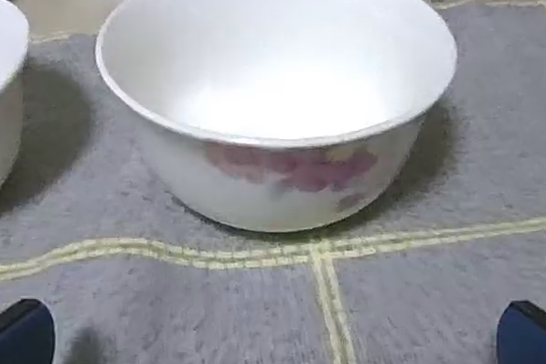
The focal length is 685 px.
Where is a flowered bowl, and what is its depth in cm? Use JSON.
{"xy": [276, 94], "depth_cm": 25.5}
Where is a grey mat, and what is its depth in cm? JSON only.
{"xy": [194, 355], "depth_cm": 17.5}
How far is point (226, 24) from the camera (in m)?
0.247
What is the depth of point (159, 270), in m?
0.197
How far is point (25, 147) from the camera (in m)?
0.243
